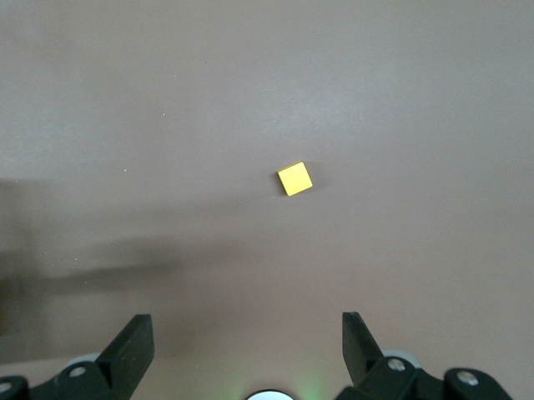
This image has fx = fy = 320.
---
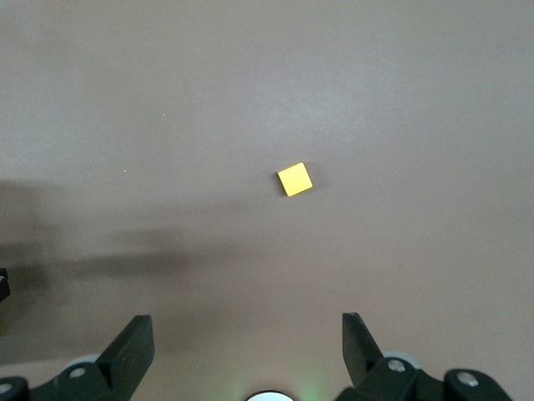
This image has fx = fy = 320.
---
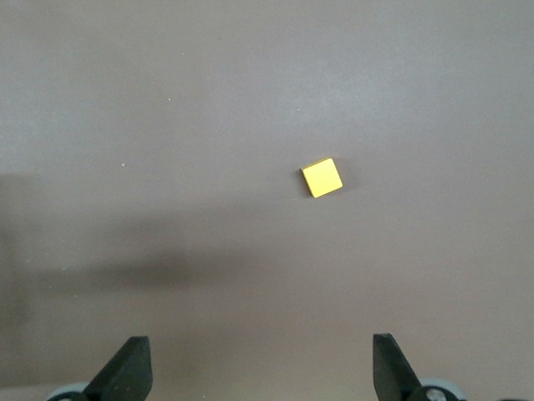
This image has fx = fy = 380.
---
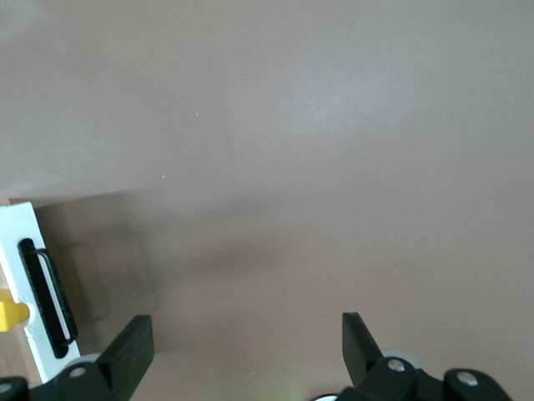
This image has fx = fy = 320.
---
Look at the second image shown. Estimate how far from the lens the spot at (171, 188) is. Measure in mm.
655
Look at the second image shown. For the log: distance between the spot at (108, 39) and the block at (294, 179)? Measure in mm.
443
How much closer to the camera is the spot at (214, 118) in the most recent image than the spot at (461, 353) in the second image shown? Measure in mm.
110
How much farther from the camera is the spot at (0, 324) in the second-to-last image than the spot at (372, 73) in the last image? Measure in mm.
135
